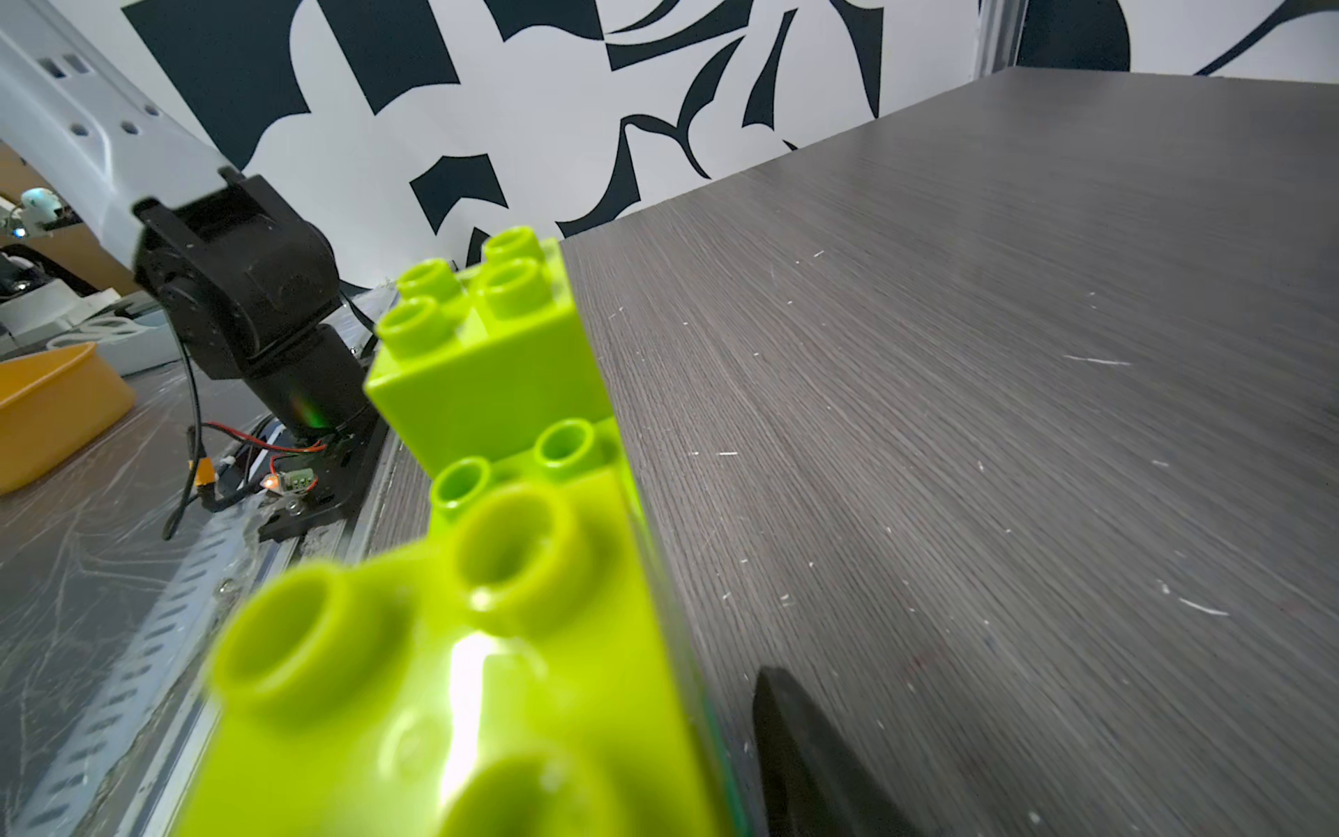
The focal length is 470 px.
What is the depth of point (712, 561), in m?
0.197
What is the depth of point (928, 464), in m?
0.202
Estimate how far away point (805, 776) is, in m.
0.066
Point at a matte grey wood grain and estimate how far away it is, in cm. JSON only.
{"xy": [969, 521], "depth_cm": 17.9}
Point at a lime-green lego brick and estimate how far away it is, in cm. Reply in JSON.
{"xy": [485, 367], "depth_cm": 6.7}
